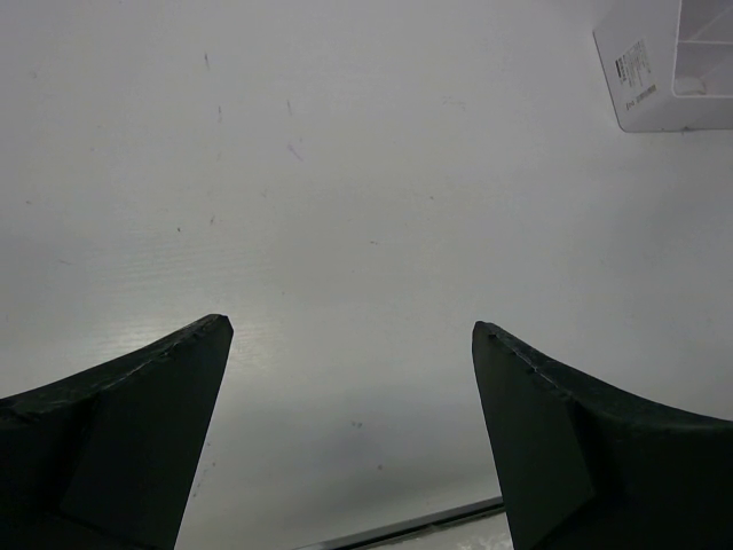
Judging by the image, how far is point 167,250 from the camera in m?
0.369

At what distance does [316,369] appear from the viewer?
37.7cm

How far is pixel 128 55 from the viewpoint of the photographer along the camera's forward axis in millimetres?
397

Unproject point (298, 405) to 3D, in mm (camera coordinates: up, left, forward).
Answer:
(-103, 56, 367)

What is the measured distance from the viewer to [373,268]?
1.339ft

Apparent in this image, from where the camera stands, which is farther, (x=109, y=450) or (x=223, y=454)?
(x=223, y=454)

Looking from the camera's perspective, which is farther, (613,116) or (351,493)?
(613,116)

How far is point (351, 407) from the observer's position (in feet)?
1.237

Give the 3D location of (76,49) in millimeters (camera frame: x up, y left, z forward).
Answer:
(200, 253, 387)

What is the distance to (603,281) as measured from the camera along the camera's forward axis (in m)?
0.465

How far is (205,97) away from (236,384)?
10.10 inches

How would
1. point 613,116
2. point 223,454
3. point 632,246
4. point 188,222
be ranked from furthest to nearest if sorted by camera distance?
point 613,116, point 632,246, point 188,222, point 223,454

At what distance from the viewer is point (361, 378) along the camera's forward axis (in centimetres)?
38.4

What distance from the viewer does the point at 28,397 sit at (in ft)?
0.267

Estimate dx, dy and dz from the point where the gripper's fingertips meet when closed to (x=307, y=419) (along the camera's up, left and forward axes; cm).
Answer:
(-9.8, 4.2, 21.7)

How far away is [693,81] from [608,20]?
0.392 ft

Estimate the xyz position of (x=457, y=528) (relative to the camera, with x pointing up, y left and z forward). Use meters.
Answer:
(-0.209, -0.076, 0.375)

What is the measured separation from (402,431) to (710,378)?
13.63 inches

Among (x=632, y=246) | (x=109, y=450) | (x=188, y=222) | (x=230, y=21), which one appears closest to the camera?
(x=109, y=450)

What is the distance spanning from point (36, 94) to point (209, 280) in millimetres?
212

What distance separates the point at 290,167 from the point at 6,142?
0.743ft

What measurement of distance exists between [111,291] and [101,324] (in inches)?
1.05

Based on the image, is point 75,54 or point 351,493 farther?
point 75,54

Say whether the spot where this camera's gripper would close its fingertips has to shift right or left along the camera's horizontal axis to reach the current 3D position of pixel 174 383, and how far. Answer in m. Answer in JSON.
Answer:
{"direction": "left", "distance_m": 0.041}

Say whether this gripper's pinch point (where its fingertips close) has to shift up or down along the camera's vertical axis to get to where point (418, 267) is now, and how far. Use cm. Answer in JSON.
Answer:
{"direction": "up", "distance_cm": 2.7}

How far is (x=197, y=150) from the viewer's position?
393 mm

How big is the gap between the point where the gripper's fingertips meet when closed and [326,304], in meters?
0.243
